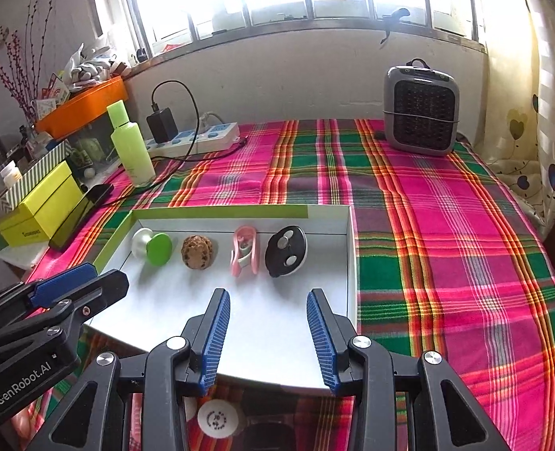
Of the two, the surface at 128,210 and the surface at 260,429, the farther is the surface at 128,210.
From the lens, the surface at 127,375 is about 2.3 in away.
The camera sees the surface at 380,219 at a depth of 9.3 in.
